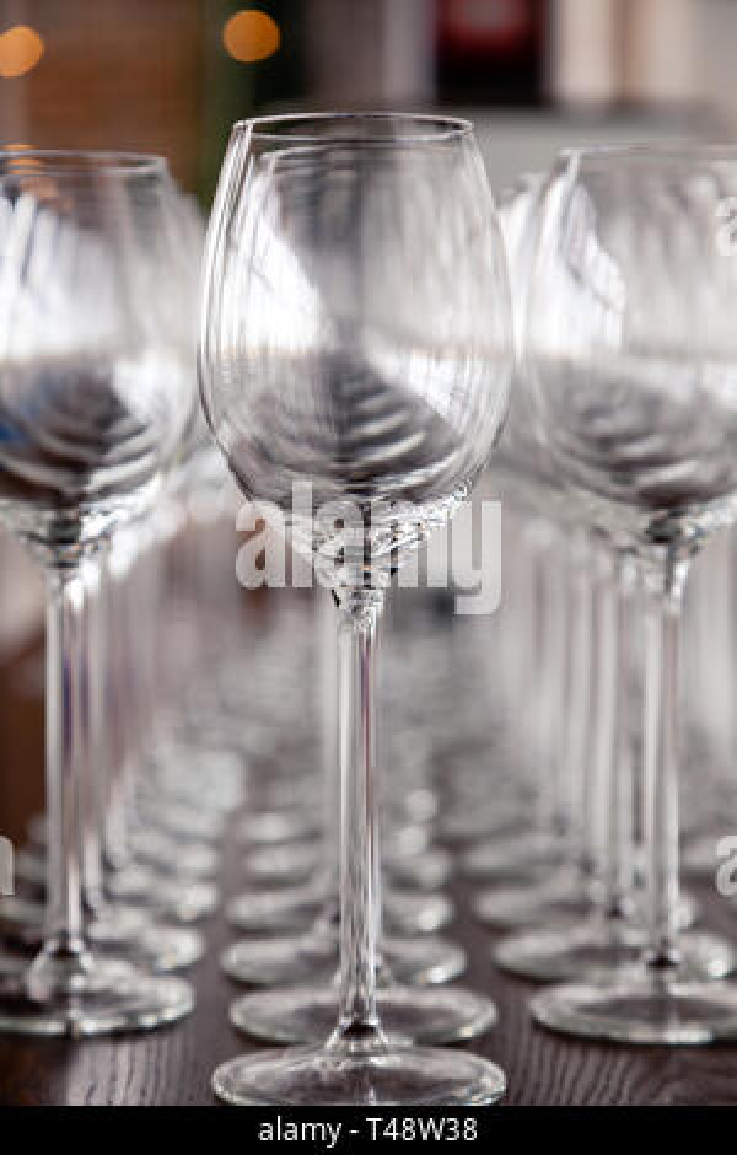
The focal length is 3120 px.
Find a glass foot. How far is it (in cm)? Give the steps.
Position in the image: (359, 1080)
Opposite edges: (212, 1080), (504, 1080)
Span in pixels = 504 − 212 = 292 px
Physical span ≈ 6.8 cm
Depth = focal length × physical span ÷ span in pixels = 3120 × 6.8 ÷ 292 = 72.7 cm
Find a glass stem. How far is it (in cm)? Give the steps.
Position in the image: (357, 826)
Opposite edges: (357, 1048), (362, 591)
Span in pixels = √((362 − 357)² + (1048 − 591)²) = 457 px
Physical span ≈ 10.8 cm
Depth = focal length × physical span ÷ span in pixels = 3120 × 10.8 ÷ 457 = 73.7 cm
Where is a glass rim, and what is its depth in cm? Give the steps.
Position in the image: (352, 116)
Opposite edges: (234, 126), (472, 129)
Span in pixels = √((472 − 234)² + (129 − 126)²) = 238 px
Physical span ≈ 5.5 cm
Depth = focal length × physical span ÷ span in pixels = 3120 × 5.5 ÷ 238 = 72.1 cm
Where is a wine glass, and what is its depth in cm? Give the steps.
Position in the image: (357, 468)
Opposite edges: (350, 114), (364, 1102)
Span in pixels = √((364 − 350)² + (1102 − 114)²) = 988 px
Physical span ≈ 22.7 cm
Depth = focal length × physical span ÷ span in pixels = 3120 × 22.7 ÷ 988 = 71.7 cm
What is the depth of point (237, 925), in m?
0.90
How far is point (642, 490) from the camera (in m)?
0.80
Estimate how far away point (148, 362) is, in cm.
82.5
